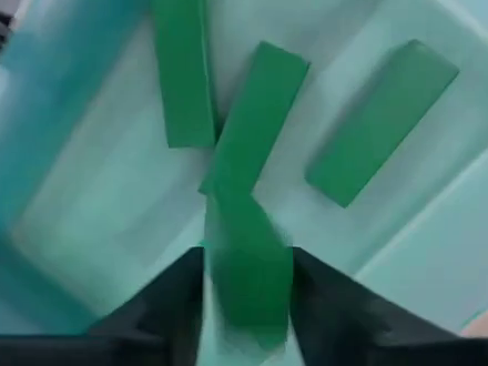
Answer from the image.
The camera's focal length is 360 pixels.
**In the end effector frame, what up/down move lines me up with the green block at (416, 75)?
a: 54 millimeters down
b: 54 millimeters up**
b: 54 millimeters up

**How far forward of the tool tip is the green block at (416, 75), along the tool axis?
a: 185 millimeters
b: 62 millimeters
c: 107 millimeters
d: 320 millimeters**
b: 62 millimeters

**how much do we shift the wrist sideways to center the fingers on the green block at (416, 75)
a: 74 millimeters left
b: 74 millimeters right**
b: 74 millimeters right

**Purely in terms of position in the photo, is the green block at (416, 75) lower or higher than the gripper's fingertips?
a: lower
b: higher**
b: higher

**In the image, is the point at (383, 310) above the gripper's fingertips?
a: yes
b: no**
b: no

